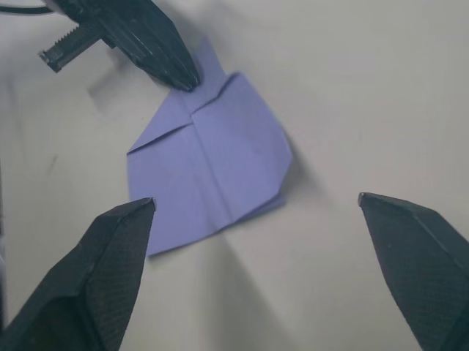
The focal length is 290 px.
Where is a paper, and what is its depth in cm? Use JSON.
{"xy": [210, 156], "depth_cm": 15.9}
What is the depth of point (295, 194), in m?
0.13
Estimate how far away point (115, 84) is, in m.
0.21
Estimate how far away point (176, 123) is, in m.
0.18
